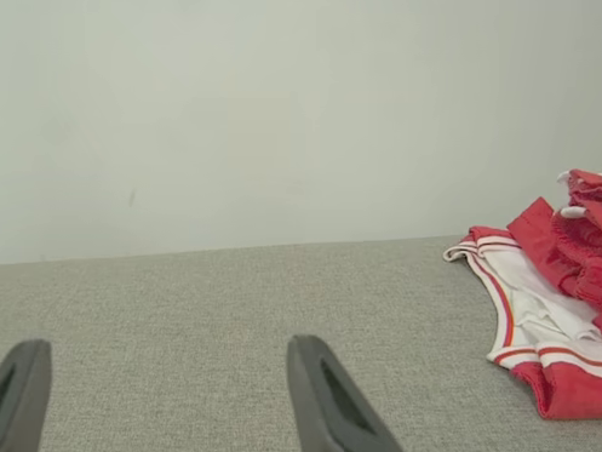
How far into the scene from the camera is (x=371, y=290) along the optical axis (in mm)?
404

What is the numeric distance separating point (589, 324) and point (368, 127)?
1.183ft

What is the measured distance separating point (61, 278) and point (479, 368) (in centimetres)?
30.3

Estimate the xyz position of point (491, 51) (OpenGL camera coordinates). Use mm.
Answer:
(175, 161, -641)

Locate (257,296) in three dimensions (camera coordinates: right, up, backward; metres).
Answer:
(-0.029, -0.046, -0.393)

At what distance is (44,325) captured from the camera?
1.167 ft

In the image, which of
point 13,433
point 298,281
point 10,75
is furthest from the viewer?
point 10,75

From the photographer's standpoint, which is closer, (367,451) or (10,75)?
(367,451)

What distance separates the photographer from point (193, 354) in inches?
12.72

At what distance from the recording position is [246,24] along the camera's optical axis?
0.612 metres

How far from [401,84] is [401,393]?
41.2 cm

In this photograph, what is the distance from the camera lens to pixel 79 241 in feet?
2.173

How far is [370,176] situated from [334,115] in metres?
0.074

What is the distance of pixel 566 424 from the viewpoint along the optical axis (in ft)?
0.915

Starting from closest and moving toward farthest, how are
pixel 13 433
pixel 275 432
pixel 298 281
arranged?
pixel 13 433, pixel 275 432, pixel 298 281

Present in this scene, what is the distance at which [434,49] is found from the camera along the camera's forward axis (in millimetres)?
635

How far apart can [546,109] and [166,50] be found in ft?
1.246

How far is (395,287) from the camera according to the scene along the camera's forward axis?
0.407m

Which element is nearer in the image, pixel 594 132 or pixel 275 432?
pixel 275 432

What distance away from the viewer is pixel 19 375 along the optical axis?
8.9 centimetres

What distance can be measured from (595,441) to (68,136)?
0.553 meters

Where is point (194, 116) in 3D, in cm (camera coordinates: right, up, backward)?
(-11.2, 11.2, -63.3)

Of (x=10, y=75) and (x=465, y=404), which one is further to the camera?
(x=10, y=75)
